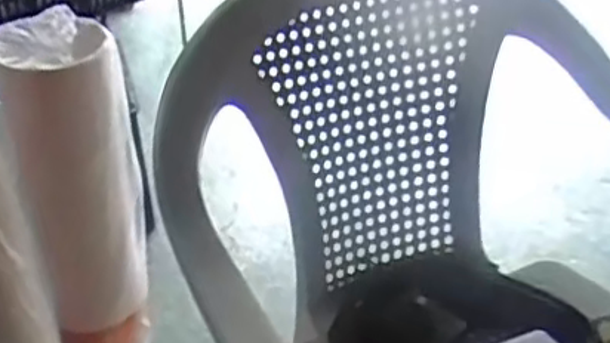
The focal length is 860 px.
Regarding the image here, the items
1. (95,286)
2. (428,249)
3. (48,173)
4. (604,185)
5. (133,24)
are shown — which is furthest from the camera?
(133,24)

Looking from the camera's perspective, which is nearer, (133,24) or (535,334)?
(535,334)

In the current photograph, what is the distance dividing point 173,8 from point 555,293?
5.182 ft

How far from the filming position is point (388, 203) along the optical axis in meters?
1.005

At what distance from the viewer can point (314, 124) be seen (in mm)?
914

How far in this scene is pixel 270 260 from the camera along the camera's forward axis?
164.9 cm

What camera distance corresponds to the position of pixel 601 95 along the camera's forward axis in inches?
34.79

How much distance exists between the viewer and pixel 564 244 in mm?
1758

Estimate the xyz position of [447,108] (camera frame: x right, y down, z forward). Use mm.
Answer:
(162, -72, 985)

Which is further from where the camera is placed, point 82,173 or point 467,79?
point 82,173

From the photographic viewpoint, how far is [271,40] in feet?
2.776

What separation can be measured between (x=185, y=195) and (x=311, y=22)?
240 millimetres

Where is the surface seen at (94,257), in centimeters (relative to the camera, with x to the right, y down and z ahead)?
(-31.2, 12.8, 125.0)

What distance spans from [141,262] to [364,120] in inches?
21.72

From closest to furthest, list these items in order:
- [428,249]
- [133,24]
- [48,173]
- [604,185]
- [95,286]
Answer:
[428,249], [48,173], [95,286], [604,185], [133,24]

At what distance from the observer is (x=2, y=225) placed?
101.3cm

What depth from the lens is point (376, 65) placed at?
3.119 feet

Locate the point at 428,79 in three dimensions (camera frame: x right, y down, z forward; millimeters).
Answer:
(138, -104, 971)

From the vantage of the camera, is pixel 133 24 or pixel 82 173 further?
pixel 133 24

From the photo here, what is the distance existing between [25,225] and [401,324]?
1.575 feet

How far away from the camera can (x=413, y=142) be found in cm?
98.9

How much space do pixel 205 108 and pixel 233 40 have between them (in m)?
0.071

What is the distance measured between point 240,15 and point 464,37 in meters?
0.283
